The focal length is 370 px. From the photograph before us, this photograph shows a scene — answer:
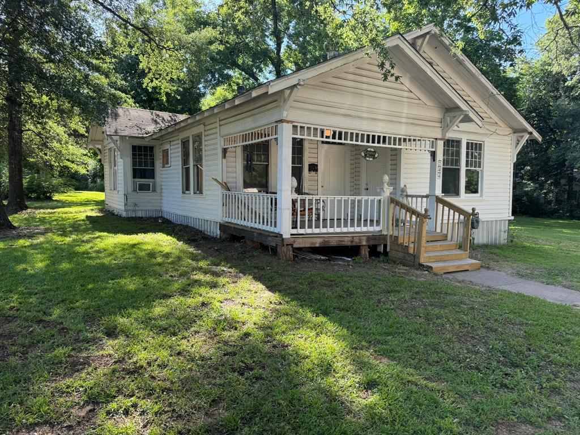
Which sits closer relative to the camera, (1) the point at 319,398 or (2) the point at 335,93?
(1) the point at 319,398

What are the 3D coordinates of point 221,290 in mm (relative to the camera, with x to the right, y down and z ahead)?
(-995, 1052, 5371)

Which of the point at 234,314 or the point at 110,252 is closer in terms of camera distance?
the point at 234,314

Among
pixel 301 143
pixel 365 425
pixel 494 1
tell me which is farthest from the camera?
pixel 301 143

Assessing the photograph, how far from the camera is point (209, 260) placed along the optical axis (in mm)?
7277

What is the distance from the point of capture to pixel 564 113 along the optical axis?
851 inches

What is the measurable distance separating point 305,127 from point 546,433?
5744 millimetres

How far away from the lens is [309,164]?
33.6 feet

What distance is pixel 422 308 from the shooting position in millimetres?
4879

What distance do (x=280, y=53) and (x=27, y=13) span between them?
1779cm

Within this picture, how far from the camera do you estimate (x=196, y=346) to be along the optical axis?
3.58 m

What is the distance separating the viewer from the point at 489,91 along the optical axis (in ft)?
34.0

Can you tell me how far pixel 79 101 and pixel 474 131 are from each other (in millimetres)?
10944

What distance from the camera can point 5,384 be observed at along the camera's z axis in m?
2.88

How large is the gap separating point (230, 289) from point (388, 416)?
10.6ft

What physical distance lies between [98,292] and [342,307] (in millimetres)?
3318

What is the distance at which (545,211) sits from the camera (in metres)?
25.5

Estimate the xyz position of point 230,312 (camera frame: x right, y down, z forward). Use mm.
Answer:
(-713, 1150, 4477)

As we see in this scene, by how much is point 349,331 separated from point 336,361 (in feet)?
2.32

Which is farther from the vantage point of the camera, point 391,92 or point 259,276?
point 391,92

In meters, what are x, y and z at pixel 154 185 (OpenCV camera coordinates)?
(-5.31, -1.26, 14.60)

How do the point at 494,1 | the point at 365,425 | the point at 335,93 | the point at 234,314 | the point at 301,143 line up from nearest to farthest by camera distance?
the point at 365,425 < the point at 234,314 < the point at 494,1 < the point at 335,93 < the point at 301,143

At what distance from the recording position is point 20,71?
29.0 ft
